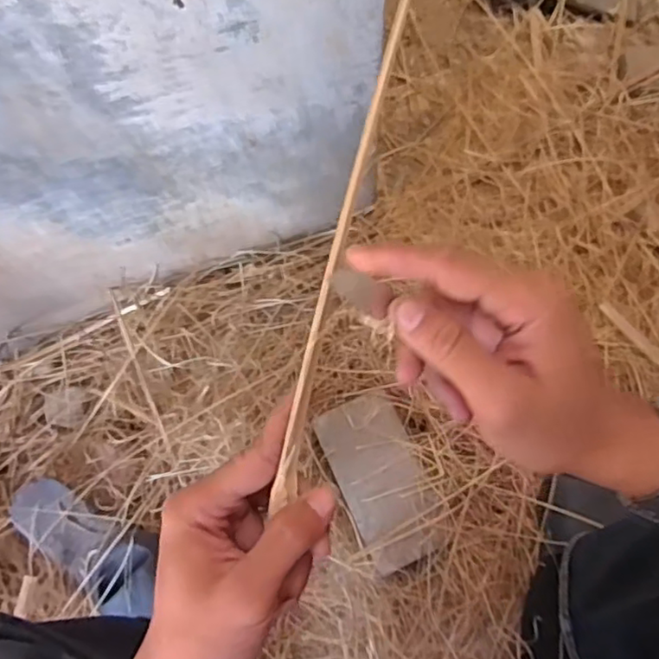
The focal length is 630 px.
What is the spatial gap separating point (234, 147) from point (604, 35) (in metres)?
0.731

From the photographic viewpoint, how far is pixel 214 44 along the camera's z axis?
1.827ft

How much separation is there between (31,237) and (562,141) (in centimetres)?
76.6

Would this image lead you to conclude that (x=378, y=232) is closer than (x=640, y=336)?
No

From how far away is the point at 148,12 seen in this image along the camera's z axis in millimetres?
506

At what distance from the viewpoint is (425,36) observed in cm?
105.5

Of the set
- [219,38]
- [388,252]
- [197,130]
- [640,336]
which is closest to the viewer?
[388,252]

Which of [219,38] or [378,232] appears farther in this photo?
[378,232]

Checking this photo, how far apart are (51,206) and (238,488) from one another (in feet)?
1.585

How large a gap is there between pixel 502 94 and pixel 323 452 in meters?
0.629

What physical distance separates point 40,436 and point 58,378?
8.6 centimetres

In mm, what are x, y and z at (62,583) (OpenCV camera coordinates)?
(-348, 331, 824)

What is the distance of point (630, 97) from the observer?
3.239ft

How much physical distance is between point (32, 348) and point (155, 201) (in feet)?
1.136

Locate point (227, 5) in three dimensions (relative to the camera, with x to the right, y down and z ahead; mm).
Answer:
(-84, -269, 525)

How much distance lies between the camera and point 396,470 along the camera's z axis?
2.563 feet

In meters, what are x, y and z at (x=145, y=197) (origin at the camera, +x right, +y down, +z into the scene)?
(-0.208, -0.149, 0.715)

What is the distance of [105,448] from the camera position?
0.861m

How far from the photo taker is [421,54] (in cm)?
104.9

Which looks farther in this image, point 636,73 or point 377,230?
point 636,73

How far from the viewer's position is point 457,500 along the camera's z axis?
777mm

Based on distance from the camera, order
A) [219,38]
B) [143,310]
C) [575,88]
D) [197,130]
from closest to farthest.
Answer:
[219,38], [197,130], [143,310], [575,88]

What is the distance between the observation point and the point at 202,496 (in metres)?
0.308
